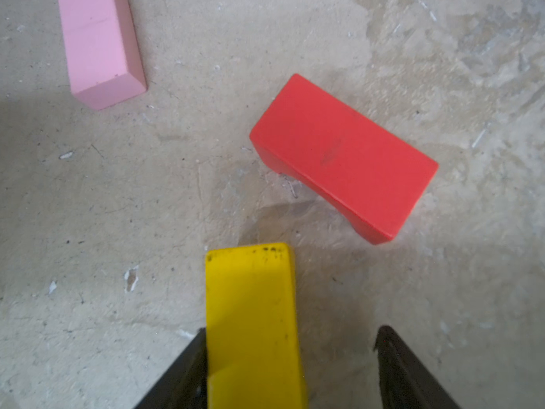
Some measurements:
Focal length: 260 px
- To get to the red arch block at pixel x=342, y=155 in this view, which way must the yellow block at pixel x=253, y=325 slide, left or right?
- Right
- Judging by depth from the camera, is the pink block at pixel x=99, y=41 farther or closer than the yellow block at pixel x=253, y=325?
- Farther
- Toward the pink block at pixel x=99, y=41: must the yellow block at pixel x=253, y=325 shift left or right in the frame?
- Left
